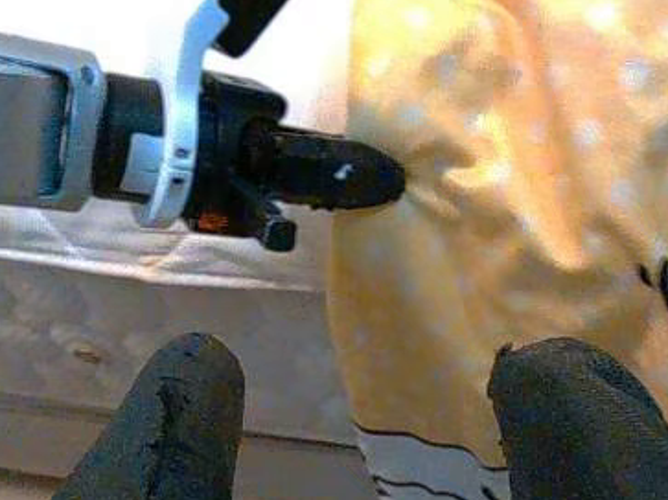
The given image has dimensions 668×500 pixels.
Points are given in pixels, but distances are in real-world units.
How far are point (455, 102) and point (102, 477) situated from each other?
29.7 centimetres

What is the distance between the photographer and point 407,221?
36.1 centimetres

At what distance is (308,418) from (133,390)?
0.50 m

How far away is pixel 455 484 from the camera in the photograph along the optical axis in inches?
19.54

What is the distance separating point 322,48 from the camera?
15.55 inches

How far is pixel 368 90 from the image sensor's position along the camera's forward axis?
0.35 meters

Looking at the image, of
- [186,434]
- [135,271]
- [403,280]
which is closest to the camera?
[186,434]

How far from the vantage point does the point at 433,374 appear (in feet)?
1.34

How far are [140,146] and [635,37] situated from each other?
195 mm

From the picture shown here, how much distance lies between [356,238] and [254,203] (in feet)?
0.32

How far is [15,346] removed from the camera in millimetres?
622

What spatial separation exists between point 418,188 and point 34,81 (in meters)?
0.18

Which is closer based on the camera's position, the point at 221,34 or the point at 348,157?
the point at 221,34

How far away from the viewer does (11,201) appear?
0.841 ft

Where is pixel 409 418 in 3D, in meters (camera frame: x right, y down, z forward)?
(0.046, 0.103, 0.451)

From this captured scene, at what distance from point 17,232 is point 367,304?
0.24 m

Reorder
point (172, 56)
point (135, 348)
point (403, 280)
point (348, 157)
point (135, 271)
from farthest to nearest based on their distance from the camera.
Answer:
point (135, 348) → point (135, 271) → point (403, 280) → point (348, 157) → point (172, 56)

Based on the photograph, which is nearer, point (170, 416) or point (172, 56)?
point (170, 416)

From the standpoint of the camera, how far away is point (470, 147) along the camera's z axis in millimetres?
342

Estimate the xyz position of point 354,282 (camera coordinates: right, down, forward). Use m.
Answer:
(0.010, 0.018, 0.392)

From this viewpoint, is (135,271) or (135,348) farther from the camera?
(135,348)

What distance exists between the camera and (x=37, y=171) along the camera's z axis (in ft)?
0.83

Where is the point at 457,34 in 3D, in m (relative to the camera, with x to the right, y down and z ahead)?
(0.054, -0.094, 0.340)
